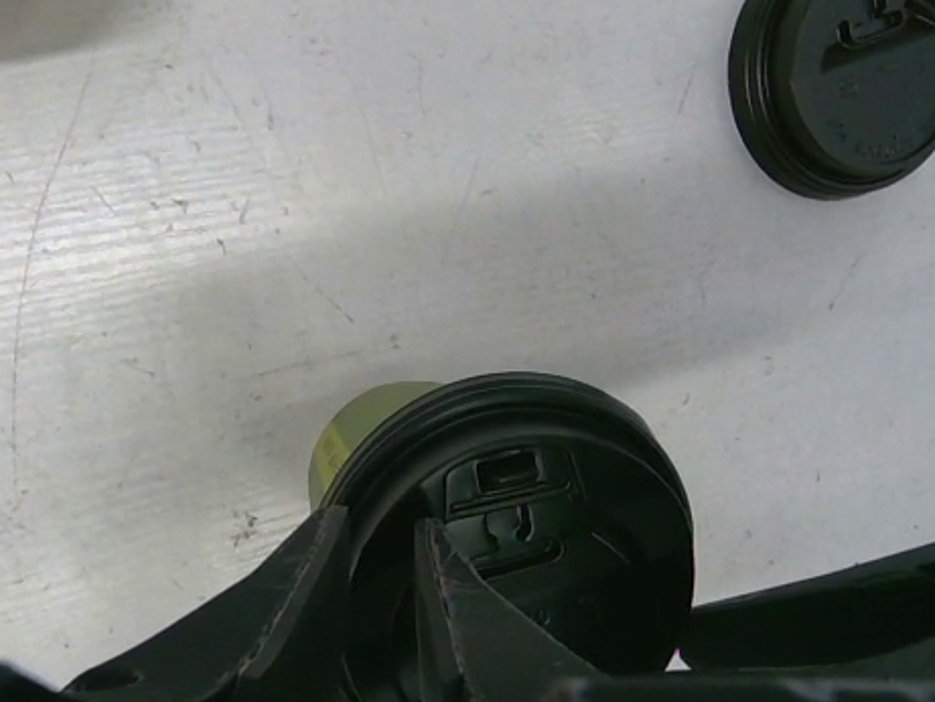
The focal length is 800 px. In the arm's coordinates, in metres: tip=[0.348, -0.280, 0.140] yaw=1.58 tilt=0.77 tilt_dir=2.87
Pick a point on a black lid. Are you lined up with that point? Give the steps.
Black lid: at (858, 37)
Going straight down, the gripper lands at: (370, 522)
Gap right in the picture ≈ 0.188 m
Gap up in the picture ≈ 0.136 m
Picture right, in the arm's axes = (cos(yaw), sin(yaw)) = (cos(1.58), sin(1.58)) = (-0.009, 1.000)
Picture up, in the arm's axes = (-sin(yaw), cos(yaw)) = (-1.000, -0.009)
Move = gap right × picture right + gap up × picture up = 0.188 × (-0.009, 1.000) + 0.136 × (-1.000, -0.009) = (-0.138, 0.187) m
New position = tip + move = (0.348, -0.280) + (-0.138, 0.187) = (0.210, -0.093) m
Length of the move = √((-0.138)² + 0.187²) = 0.232 m
Lined up (within 0.02 m)? 0.232 ≥ 0.02, so no
